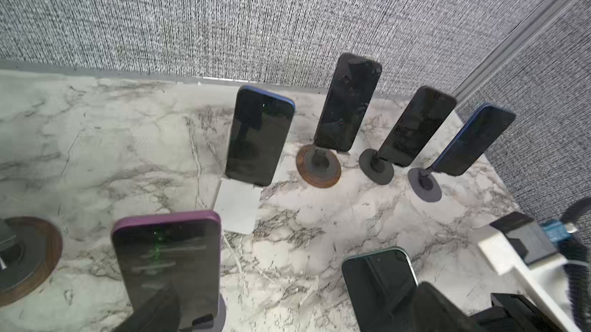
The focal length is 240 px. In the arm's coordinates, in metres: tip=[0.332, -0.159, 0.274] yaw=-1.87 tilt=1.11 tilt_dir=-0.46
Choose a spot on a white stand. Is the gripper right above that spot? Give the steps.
White stand: pixel (237, 203)
Going straight down, the gripper lands at: (229, 331)
Error right in the picture ≈ -0.011 m (measured parallel to the ground, though from here the point appears right of the landing spot)
Error up in the picture ≈ 0.159 m
Picture right, in the arm's axes = (cos(yaw), sin(yaw)) = (cos(-1.87), sin(-1.87)) = (-0.295, -0.956)
Picture up, in the arm's axes = (-sin(yaw), cos(yaw)) = (0.956, -0.295)
Move = error right × picture right + error up × picture up = -0.011 × (-0.295, -0.956) + 0.159 × (0.956, -0.295) = (0.155, -0.036) m
Target = tip + move = (0.332, -0.159) + (0.155, -0.036) = (0.487, -0.195) m
Length of the move = √(0.155² + (-0.036)²) = 0.159 m
Lined up (within 0.02 m)? 0.159 ≥ 0.02, so no
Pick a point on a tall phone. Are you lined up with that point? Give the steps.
Tall phone: pixel (358, 71)
Going straight down, the gripper lands at: (229, 331)
Error right in the picture ≈ 0.130 m
Error up in the picture ≈ 0.299 m
Picture right, in the arm's axes = (cos(yaw), sin(yaw)) = (cos(-1.87), sin(-1.87)) = (-0.295, -0.956)
Picture up, in the arm's axes = (-sin(yaw), cos(yaw)) = (0.956, -0.295)
Move = error right × picture right + error up × picture up = 0.130 × (-0.295, -0.956) + 0.299 × (0.956, -0.295) = (0.247, -0.212) m
Target = tip + move = (0.332, -0.159) + (0.247, -0.212) = (0.579, -0.371) m
Length of the move = √(0.247² + (-0.212)²) = 0.326 m
Lined up (within 0.02 m)? 0.326 ≥ 0.02, so no
